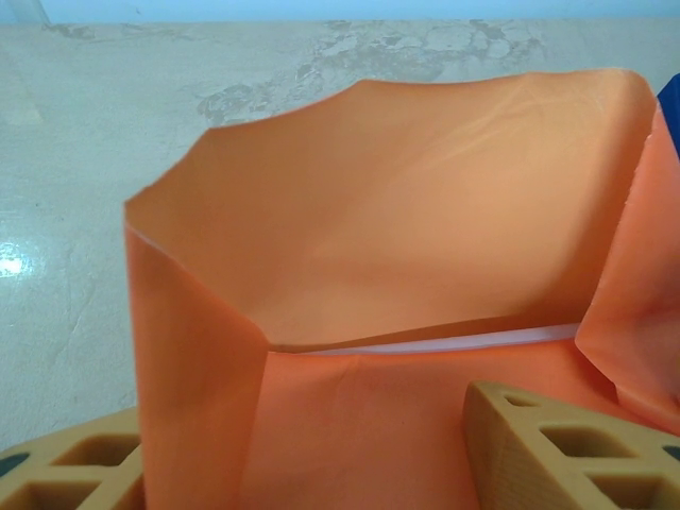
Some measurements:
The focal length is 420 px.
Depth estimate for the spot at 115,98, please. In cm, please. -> 36.8
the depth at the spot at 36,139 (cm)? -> 33.3
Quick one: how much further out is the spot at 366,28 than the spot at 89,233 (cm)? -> 17.6
